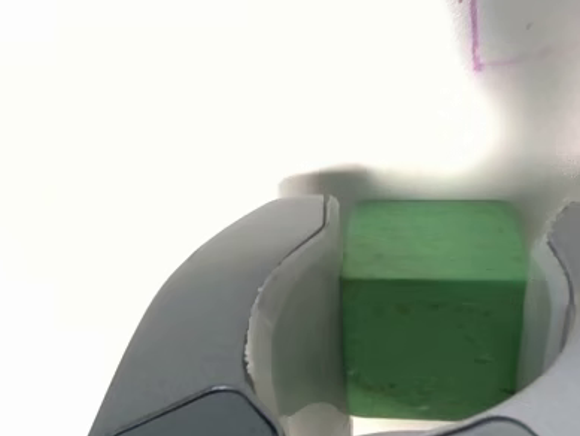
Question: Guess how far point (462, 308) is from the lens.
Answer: ~0.108 m

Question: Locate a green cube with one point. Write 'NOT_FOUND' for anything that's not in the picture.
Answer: (433, 309)

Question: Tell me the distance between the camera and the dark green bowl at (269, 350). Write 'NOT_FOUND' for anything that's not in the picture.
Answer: NOT_FOUND

